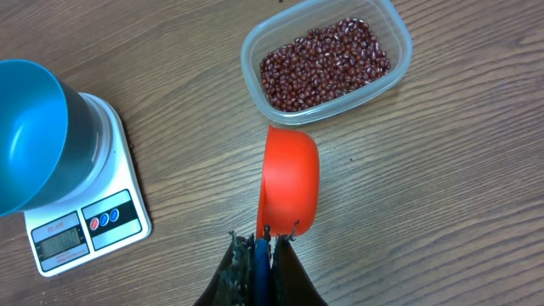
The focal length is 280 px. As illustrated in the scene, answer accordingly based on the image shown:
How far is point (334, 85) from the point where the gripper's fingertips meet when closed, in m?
0.229

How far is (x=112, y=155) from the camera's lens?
34.1cm

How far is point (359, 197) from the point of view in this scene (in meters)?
0.306

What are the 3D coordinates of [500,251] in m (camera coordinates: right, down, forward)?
(0.231, 0.100, 0.274)

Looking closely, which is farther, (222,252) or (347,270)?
(222,252)

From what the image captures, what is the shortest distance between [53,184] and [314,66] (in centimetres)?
29.0

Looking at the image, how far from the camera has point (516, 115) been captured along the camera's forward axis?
29.5 cm

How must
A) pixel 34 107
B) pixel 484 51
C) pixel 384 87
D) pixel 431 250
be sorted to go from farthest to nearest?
pixel 34 107, pixel 484 51, pixel 431 250, pixel 384 87

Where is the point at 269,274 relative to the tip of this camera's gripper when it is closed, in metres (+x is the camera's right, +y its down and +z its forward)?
(0.000, -0.001, -0.019)

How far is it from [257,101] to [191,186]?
14.3 centimetres

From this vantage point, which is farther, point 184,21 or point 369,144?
point 184,21

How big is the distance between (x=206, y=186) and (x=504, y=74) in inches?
14.34

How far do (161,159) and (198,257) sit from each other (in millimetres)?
131

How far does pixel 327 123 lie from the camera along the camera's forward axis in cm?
32.8

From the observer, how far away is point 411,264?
0.933ft

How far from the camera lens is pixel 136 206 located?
0.328 metres

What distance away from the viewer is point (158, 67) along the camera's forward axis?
38.3 centimetres

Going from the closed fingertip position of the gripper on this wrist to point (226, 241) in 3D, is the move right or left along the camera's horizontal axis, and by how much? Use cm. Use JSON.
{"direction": "left", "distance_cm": 5.0}

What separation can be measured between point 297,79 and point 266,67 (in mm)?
41

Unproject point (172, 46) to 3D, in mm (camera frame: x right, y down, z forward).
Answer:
(-136, -148, 386)

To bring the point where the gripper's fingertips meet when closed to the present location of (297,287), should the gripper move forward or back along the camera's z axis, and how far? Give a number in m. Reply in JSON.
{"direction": "back", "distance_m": 0.034}

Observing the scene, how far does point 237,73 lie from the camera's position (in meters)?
0.361

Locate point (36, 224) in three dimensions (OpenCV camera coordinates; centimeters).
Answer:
(-29.2, 9.2, 34.2)

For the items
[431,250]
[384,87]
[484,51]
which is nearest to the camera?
[384,87]

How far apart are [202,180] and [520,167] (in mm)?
349

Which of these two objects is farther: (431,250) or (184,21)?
(184,21)

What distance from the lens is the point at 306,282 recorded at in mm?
63
